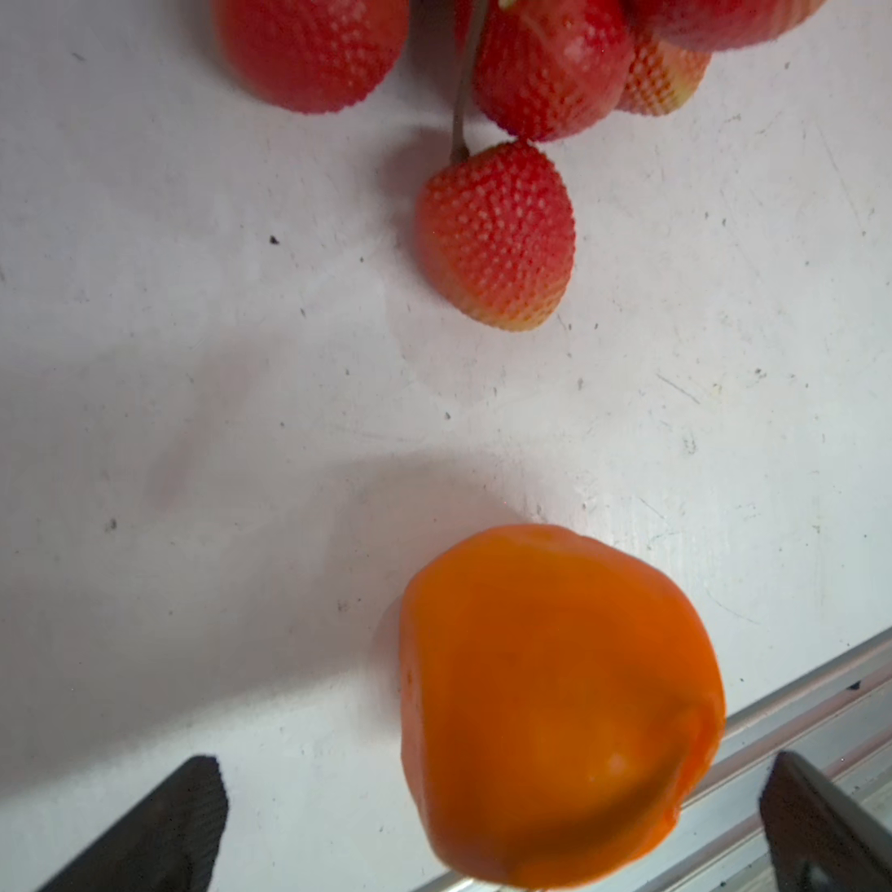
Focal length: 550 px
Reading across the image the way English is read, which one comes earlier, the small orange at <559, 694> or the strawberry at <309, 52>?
the strawberry
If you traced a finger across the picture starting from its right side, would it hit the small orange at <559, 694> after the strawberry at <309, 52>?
no
